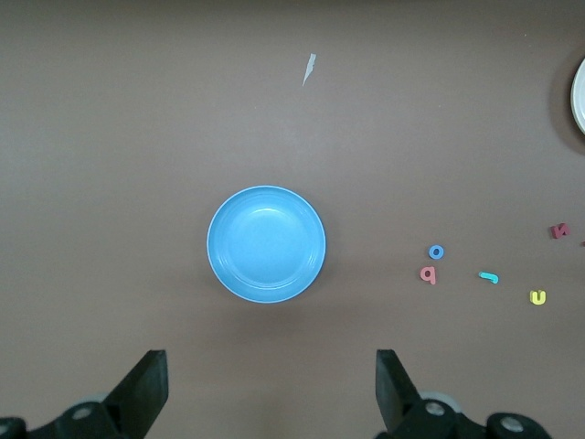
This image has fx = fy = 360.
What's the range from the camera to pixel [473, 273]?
Maybe 622mm.
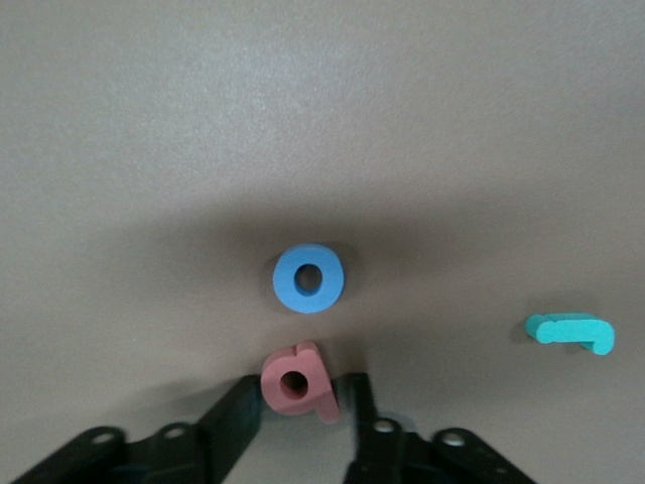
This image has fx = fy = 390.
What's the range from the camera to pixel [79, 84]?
Maybe 127mm.
